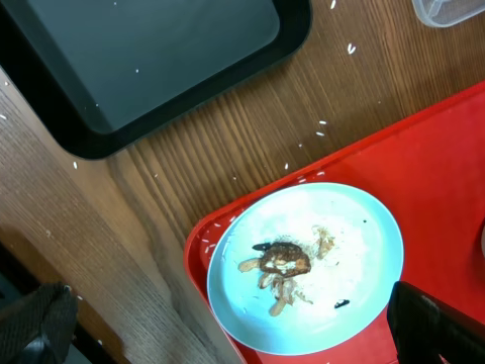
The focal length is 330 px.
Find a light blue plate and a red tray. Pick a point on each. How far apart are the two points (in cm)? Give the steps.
Light blue plate: at (290, 334), depth: about 33.5 cm
Red tray: at (466, 152), depth: about 30.1 cm
Gap across the image: about 24.2 cm
Depth gap = 33.5 - 30.1 = 3.4 cm
Distance = sqrt(gap across the image^2 + depth gap^2) = sqrt(24.2^2 + 3.4^2) = 24.4 cm
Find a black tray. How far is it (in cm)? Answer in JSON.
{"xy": [93, 127], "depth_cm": 25.1}
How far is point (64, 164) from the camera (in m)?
0.262
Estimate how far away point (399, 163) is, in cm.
29.6
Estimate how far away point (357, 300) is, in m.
0.332
